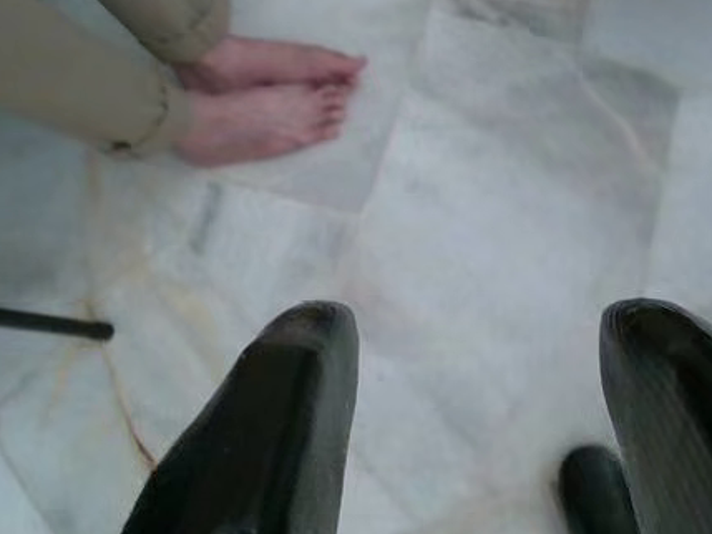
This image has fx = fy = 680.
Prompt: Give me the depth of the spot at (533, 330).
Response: 692 mm.

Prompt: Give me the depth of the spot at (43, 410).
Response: 807 mm.

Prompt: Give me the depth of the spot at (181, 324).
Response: 794 mm.

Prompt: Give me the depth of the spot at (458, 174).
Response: 766 mm.

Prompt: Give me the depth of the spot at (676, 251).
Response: 683 mm.

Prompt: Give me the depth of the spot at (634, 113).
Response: 741 mm.

